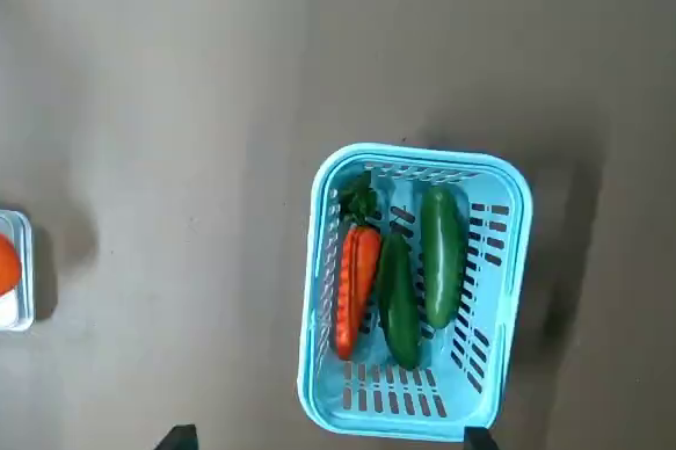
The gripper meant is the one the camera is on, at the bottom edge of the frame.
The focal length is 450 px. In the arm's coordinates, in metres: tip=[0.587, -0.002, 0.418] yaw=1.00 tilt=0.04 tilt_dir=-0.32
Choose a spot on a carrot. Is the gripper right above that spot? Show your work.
Carrot: pixel (361, 251)
Where the gripper would land: (348, 270)
Offset right in the picture ≈ 0.014 m
Offset up in the picture ≈ 0.022 m
Picture right, in the arm's axes = (cos(yaw), sin(yaw)) = (cos(1.00), sin(1.00)) = (0.540, 0.841)
Picture up, in the arm's axes = (-sin(yaw), cos(yaw)) = (-0.841, 0.540)
Move = offset right × picture right + offset up × picture up = 0.014 × (0.540, 0.841) + 0.022 × (-0.841, 0.540) = (-0.011, 0.024) m
Goal = tip + move = (0.587, -0.002) + (-0.011, 0.024) = (0.576, 0.022) m
Distance to move = √((-0.011)² + 0.024²) = 0.026 m
Lined up (within 0.02 m)? 0.026 ≥ 0.02, so no
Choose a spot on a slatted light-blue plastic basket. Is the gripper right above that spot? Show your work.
Slatted light-blue plastic basket: pixel (365, 396)
Where the gripper would land: (348, 270)
Offset right in the picture ≈ 0.018 m
Offset up in the picture ≈ -0.130 m
Picture right, in the arm's axes = (cos(yaw), sin(yaw)) = (cos(1.00), sin(1.00)) = (0.540, 0.841)
Picture up, in the arm's axes = (-sin(yaw), cos(yaw)) = (-0.841, 0.540)
Move = offset right × picture right + offset up × picture up = 0.018 × (0.540, 0.841) + (-0.130) × (-0.841, 0.540) = (0.119, -0.055) m
Goal = tip + move = (0.587, -0.002) + (0.119, -0.055) = (0.706, -0.057) m
Distance to move = √(0.119² + (-0.055)²) = 0.131 m
Lined up (within 0.02 m)? 0.131 ≥ 0.02, so no
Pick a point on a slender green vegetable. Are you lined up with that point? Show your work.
Slender green vegetable: pixel (443, 231)
Where the gripper would land: (348, 270)
Offset right in the picture ≈ 0.110 m
Offset up in the picture ≈ 0.043 m
Picture right, in the arm's axes = (cos(yaw), sin(yaw)) = (cos(1.00), sin(1.00)) = (0.540, 0.841)
Picture up, in the arm's axes = (-sin(yaw), cos(yaw)) = (-0.841, 0.540)
Move = offset right × picture right + offset up × picture up = 0.110 × (0.540, 0.841) + 0.043 × (-0.841, 0.540) = (0.023, 0.116) m
Goal = tip + move = (0.587, -0.002) + (0.023, 0.116) = (0.610, 0.114) m
Distance to move = √(0.023² + 0.116²) = 0.118 m
Lined up (within 0.02 m)? 0.118 ≥ 0.02, so no
